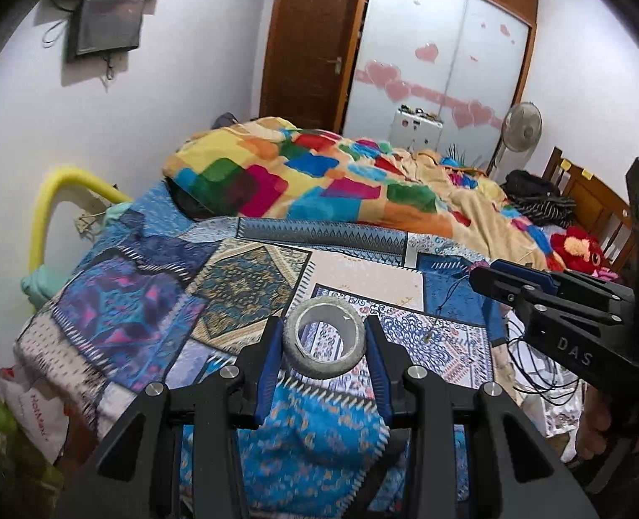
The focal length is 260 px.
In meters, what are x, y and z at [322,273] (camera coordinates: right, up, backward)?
(0.005, -0.025, -0.451)

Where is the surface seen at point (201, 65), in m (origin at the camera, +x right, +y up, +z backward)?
(-0.844, 1.373, -1.295)

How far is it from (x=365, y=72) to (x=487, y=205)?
1622 millimetres

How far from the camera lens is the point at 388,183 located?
67.7 centimetres

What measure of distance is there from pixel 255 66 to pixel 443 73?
189.8 cm

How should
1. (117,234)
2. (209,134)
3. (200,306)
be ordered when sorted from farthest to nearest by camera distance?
(209,134)
(117,234)
(200,306)

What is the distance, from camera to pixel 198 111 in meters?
1.524

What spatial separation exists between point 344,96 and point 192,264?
77.15 inches

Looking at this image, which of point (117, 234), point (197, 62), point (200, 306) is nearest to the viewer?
point (200, 306)

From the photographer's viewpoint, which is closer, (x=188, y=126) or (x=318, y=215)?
(x=318, y=215)

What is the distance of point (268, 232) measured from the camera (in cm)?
60.9

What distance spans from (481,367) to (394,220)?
367 mm

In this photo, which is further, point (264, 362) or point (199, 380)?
point (199, 380)

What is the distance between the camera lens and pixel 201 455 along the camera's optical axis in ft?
0.143

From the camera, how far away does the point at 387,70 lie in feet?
5.218

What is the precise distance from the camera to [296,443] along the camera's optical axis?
248 millimetres

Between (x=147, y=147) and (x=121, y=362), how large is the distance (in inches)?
54.17

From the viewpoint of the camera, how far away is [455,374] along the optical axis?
1.067 feet

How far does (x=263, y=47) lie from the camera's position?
78.15 inches

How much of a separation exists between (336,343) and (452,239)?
0.391 m

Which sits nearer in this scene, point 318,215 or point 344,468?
point 344,468

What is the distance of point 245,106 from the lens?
2.314m

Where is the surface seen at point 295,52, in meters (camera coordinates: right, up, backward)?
(-0.260, 2.144, -2.030)
